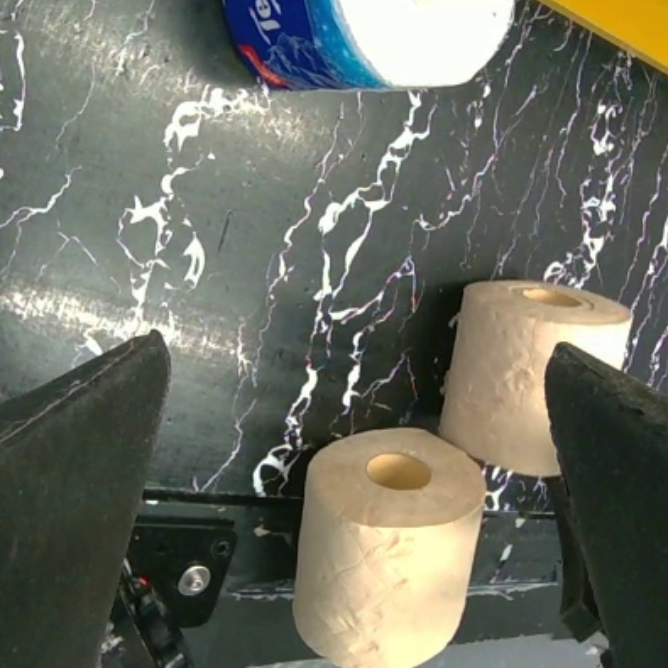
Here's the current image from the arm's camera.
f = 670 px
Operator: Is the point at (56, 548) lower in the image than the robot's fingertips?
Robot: Yes
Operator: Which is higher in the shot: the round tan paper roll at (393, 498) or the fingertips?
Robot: The fingertips
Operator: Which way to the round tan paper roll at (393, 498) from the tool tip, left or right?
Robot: Right
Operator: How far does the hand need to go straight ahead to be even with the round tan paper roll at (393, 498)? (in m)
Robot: 0.06 m
